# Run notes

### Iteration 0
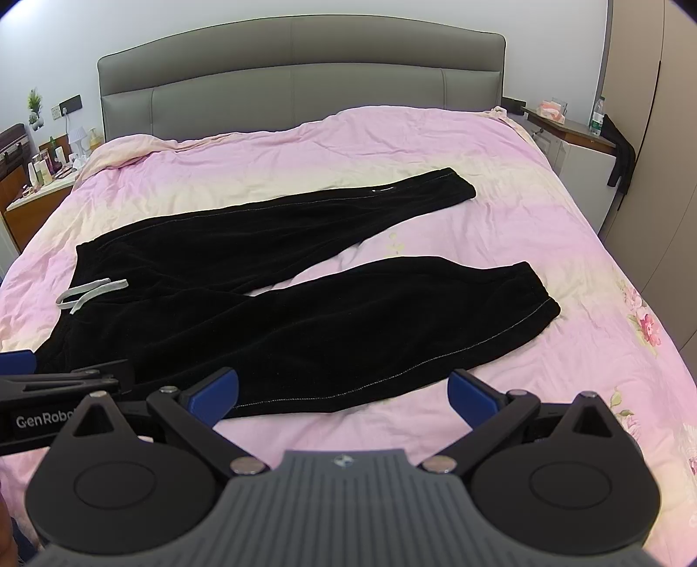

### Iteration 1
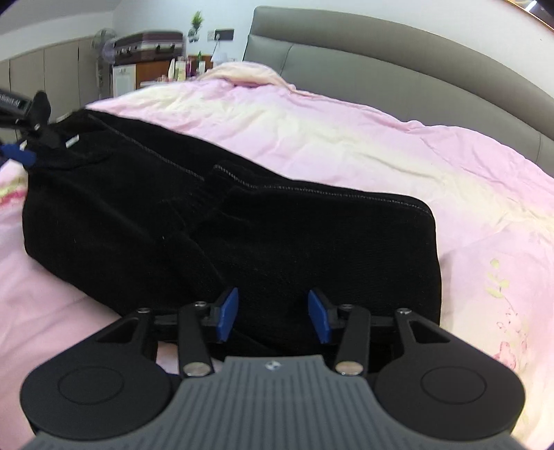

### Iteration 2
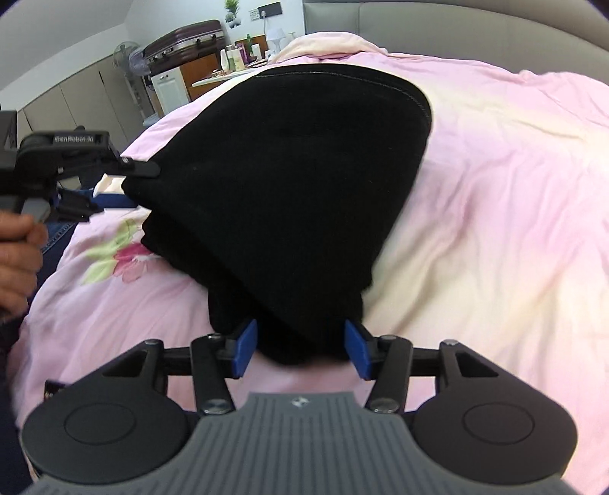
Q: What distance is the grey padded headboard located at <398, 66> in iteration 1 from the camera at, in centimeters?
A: roughly 89.3cm
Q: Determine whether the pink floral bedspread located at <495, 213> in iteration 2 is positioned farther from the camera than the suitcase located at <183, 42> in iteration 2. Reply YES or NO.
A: NO
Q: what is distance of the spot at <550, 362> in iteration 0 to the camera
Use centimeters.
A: roughly 38.6cm
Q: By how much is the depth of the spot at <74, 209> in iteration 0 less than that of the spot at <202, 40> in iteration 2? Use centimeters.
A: 71.6cm
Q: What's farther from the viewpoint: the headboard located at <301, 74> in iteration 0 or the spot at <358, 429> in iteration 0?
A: the headboard located at <301, 74> in iteration 0
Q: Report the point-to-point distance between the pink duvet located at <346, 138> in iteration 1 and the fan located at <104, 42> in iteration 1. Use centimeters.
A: roughly 284.0cm
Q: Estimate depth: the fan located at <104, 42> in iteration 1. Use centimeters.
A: roughly 167.6cm
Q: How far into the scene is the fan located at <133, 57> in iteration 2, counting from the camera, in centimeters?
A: roughly 167.9cm
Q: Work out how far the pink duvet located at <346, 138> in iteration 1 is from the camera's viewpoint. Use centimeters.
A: roughly 54.2cm
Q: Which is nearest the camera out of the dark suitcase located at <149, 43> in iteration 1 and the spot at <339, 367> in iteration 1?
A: the spot at <339, 367> in iteration 1
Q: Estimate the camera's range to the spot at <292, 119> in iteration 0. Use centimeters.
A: roughly 113.5cm
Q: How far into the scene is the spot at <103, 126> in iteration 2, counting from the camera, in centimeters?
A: roughly 216.5cm
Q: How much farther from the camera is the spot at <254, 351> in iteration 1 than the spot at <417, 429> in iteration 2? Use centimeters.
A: 7.5cm
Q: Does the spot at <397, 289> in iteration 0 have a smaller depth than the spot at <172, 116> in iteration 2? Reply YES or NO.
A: YES
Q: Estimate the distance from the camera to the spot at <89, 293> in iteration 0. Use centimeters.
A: roughly 44.9cm
